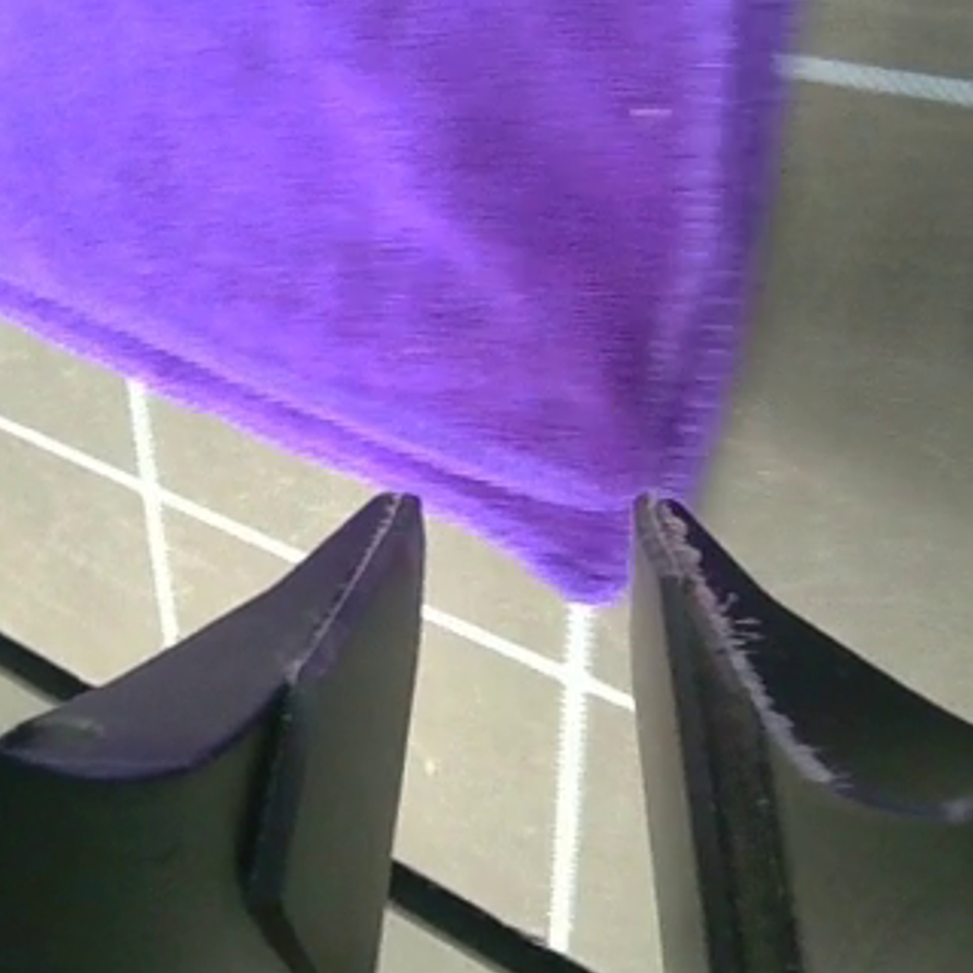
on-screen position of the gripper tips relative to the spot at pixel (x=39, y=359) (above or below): below
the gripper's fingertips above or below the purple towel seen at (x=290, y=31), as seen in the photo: below
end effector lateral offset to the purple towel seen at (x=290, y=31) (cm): left: 3
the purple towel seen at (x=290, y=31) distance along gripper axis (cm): 7
